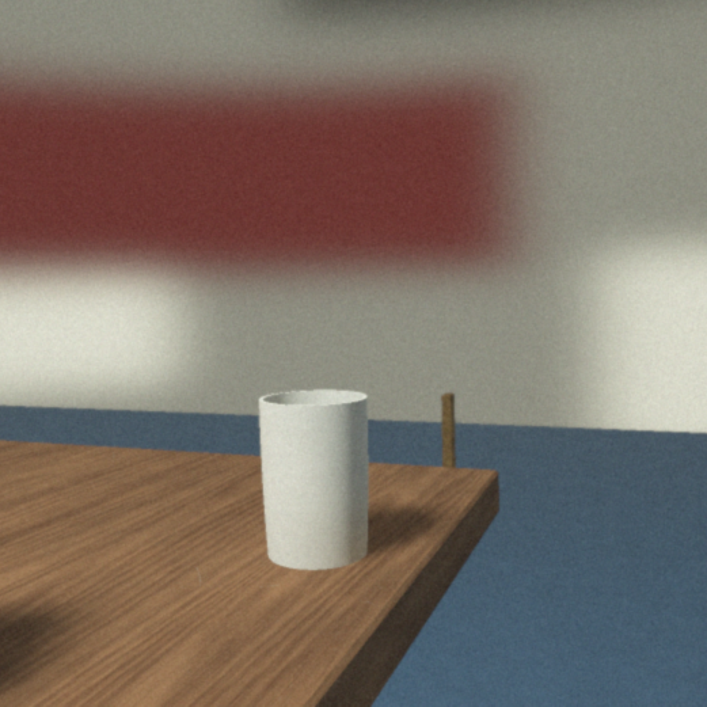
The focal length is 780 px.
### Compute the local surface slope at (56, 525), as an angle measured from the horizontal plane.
0°

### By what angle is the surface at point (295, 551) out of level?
87°

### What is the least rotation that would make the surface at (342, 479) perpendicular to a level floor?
1°

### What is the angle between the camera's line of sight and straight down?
85°

